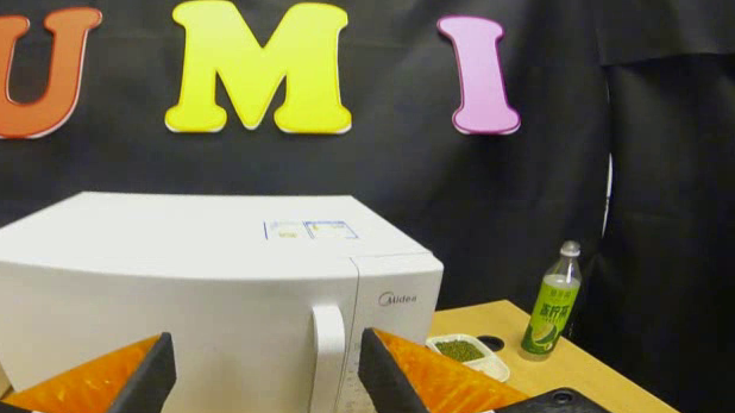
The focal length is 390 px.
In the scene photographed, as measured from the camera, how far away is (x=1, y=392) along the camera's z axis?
8.75 inches

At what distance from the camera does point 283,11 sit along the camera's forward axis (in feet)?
1.989

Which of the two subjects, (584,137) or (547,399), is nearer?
(547,399)

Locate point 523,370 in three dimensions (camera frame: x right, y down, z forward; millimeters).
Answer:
(229, 255, 452)

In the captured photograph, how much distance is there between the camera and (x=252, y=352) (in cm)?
24.4

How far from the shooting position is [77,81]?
473mm

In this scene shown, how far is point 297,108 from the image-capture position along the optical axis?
64.8 centimetres

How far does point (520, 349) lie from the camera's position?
0.491 meters

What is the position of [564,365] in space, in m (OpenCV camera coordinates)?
(0.298, 0.258, 0.451)

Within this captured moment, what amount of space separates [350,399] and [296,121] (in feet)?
1.719

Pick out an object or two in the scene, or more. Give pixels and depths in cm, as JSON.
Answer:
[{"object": "green bottle", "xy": [553, 302], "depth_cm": 44.4}, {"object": "white microwave oven", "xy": [184, 302], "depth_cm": 22.0}]

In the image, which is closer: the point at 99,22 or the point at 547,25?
the point at 99,22

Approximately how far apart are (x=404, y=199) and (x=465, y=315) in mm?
267

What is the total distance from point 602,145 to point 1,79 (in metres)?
1.264

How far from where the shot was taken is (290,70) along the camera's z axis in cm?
63.1

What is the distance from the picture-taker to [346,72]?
664 mm

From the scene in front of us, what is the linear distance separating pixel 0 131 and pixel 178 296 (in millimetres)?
579

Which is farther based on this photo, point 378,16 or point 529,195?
point 529,195
